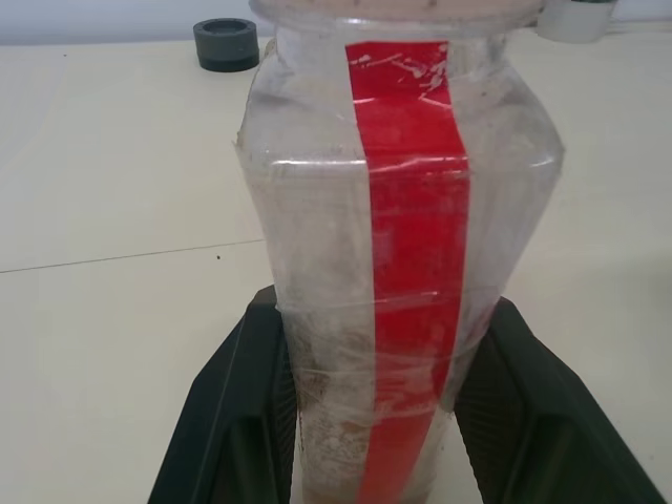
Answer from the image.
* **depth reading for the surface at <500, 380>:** 2.5 inches
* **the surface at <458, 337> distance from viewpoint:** 2.5 inches
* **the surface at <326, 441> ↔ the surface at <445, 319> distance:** 1.3 inches
